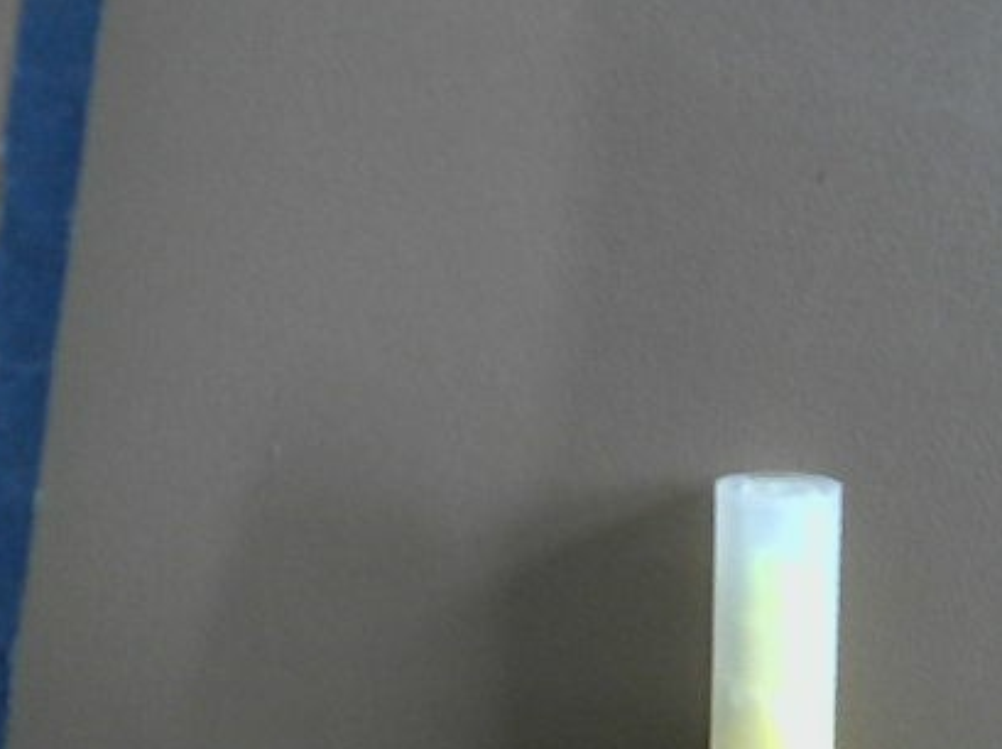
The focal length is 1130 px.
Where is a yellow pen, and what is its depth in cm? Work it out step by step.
Position in the image: (775, 520)
Edge pixels: (710, 712), (833, 715)
Apparent span = sqrt((833 - 710)^2 + (715 - 712)^2) = 123 px
Real span: about 1.5 cm
Distance = focal length * real span / apparent span = 1130 * 1.5 / 123 = 13.8 cm
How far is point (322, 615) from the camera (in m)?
0.15
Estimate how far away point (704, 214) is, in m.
0.14
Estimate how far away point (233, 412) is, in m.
0.14
